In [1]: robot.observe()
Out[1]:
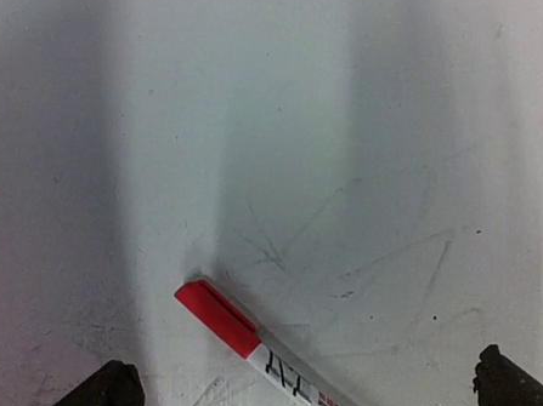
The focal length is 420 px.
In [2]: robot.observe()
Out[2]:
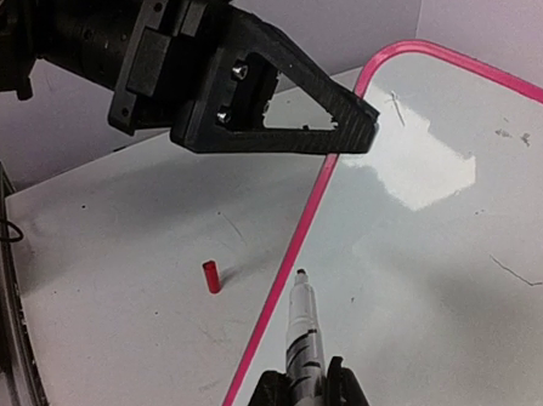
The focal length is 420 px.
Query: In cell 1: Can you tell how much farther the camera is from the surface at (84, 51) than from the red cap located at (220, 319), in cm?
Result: About 5.3 centimeters.
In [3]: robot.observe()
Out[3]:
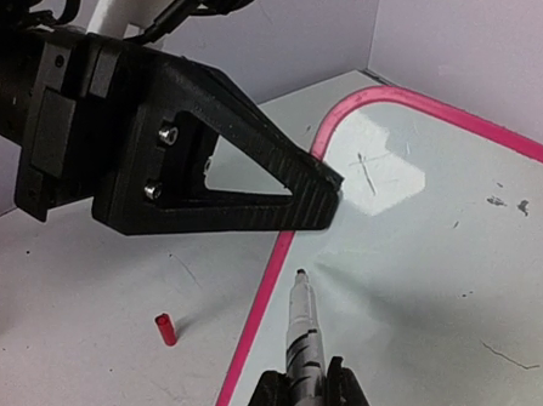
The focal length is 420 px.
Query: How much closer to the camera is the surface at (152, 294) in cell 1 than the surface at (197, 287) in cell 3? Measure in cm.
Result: 21.0 centimeters.
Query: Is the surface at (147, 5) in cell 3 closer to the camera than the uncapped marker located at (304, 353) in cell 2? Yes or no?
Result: No.
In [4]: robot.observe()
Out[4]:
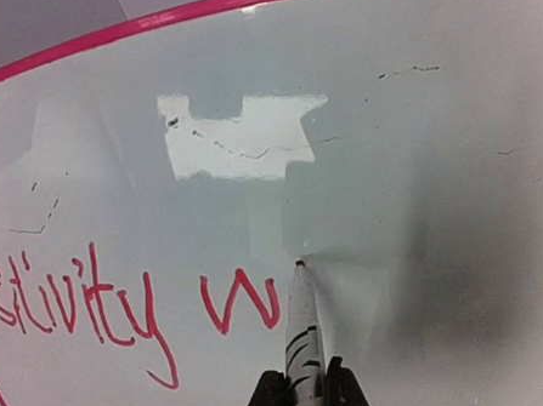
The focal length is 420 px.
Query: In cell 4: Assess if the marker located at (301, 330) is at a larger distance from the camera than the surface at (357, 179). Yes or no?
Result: No.
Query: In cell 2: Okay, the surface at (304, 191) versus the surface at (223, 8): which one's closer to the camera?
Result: The surface at (223, 8).
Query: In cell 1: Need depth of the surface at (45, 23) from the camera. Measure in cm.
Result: About 24.5 centimeters.
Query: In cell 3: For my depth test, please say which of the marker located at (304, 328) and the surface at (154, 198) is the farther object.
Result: The surface at (154, 198).
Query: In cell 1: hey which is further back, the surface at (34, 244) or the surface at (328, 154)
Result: The surface at (34, 244).
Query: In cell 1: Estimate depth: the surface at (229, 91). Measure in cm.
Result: About 20.2 centimeters.
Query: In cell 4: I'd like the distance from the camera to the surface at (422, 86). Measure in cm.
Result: About 12.5 centimeters.
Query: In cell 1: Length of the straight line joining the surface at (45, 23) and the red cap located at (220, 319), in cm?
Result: About 23.1 centimeters.
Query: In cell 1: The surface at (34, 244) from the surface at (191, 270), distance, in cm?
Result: About 10.1 centimeters.
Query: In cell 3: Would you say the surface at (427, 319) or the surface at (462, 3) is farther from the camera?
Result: The surface at (462, 3).
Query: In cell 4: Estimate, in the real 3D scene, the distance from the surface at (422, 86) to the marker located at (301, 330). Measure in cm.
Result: About 8.4 centimeters.
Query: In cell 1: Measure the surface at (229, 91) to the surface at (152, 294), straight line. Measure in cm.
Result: About 10.6 centimeters.
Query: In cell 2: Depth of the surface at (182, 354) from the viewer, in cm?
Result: About 35.5 centimeters.
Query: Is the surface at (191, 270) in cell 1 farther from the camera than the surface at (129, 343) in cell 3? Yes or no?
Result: No.
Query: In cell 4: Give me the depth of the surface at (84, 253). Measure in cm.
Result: About 17.1 centimeters.
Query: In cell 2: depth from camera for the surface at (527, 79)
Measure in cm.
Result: About 56.1 centimeters.
